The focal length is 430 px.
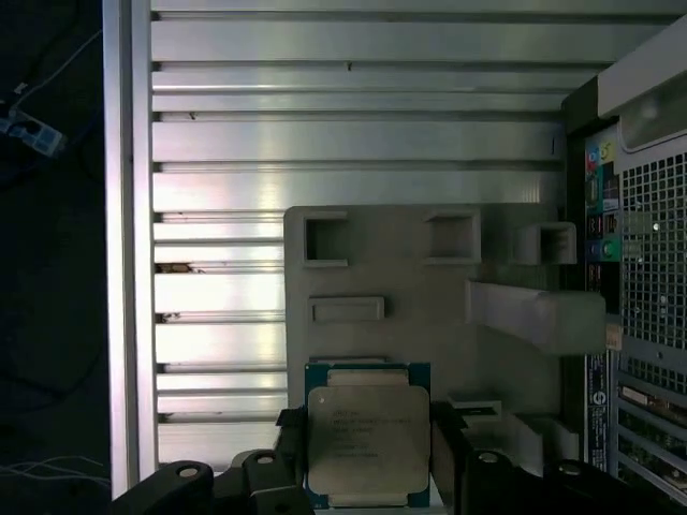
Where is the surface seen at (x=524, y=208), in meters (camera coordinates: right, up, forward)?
(0.143, 0.043, 0.335)

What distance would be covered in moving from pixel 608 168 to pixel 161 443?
39.5 centimetres

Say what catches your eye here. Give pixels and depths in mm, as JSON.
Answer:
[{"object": "slatted desk", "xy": [236, 140], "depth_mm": 333}, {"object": "grey fixture", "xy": [428, 268], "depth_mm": 332}, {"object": "cpu", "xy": [368, 443], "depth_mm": 141}]

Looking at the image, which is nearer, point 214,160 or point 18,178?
point 214,160

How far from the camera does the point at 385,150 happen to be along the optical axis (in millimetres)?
337

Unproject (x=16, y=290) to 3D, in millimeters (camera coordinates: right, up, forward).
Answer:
(-863, -72, 1108)

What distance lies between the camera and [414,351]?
33.3 cm

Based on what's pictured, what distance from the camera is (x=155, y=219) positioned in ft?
1.095

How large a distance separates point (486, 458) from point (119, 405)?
1.026 feet

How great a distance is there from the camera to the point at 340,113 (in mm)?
336

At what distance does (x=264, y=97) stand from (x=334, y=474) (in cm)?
28.5

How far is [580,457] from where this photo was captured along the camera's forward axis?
32.9 centimetres

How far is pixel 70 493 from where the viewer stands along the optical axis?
113.2 centimetres

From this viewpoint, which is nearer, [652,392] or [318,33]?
[652,392]

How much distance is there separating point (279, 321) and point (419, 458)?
20.8 cm

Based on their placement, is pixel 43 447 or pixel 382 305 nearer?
pixel 382 305

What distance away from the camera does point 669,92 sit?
0.241 m

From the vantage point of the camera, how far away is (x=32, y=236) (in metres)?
1.105
